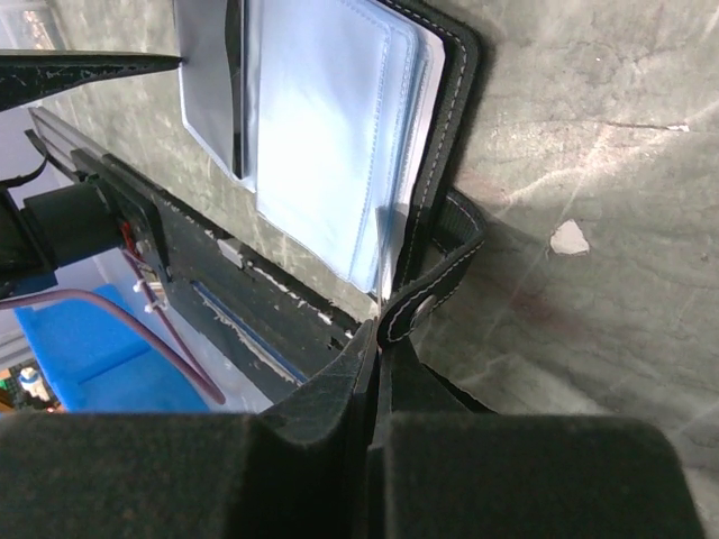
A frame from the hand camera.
**What's the range from the camera to pixel column 397, row 219? No need to be exact. Don't use digits.**
fifteen centimetres

**Estimate how far from the lens pixel column 318, row 133 is. No need to be exact. Don't use digits.**
fifteen centimetres

**Given 22 centimetres, is pixel column 639, row 189 nearer the camera than that?**
yes

**Which is nearest the camera out of pixel column 381, row 367 and pixel column 548, row 319?**
pixel column 381, row 367

**Roughly how far is pixel column 318, row 133 from pixel column 402, row 308 in the actual scene? No need to be exact. Don't use digits.**
seven centimetres

**Depth to pixel column 691, row 182, please. No need to be exact. Don't use digits.**
nine centimetres

